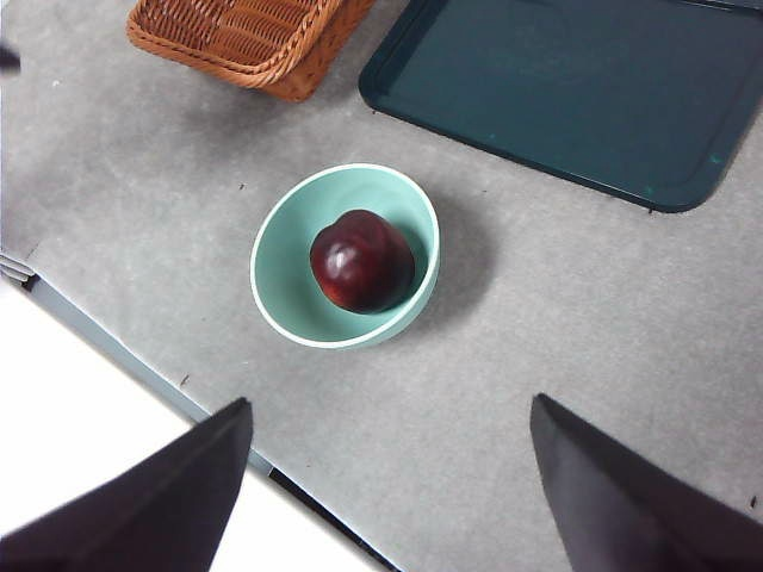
Prompt: Taking min over x of the image's centre point and the dark tray at (628, 98), which would be picked, the centre or the object?
Response: the centre

Prompt: Swinging the camera to the right, is the dark tray at (628, 98) lost from view earlier or later than the middle of the current shot?
Response: later

